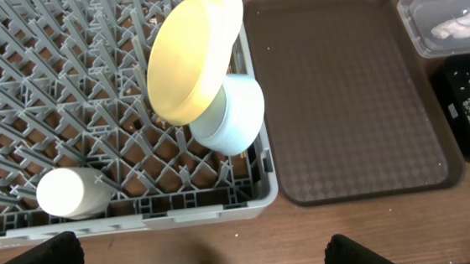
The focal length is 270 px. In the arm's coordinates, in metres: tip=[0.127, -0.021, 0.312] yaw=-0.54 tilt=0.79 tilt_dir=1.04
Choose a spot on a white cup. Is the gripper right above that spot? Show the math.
White cup: pixel (224, 129)
Going straight down, the gripper lands at: (202, 246)
Gap right in the picture ≈ 0.025 m
Gap up in the picture ≈ 0.137 m
Picture right, in the arm's axes = (cos(yaw), sin(yaw)) = (cos(-0.54), sin(-0.54)) = (0.858, -0.514)
Picture up, in the arm's axes = (-sin(yaw), cos(yaw)) = (0.514, 0.858)
Move = gap right × picture right + gap up × picture up = 0.025 × (0.858, -0.514) + 0.137 × (0.514, 0.858) = (0.092, 0.105) m
New position = tip + move = (0.127, -0.021) + (0.092, 0.105) = (0.219, 0.084) m
Length of the move = √(0.092² + 0.105²) = 0.140 m
Lined up (within 0.02 m)? 0.140 ≥ 0.02, so no
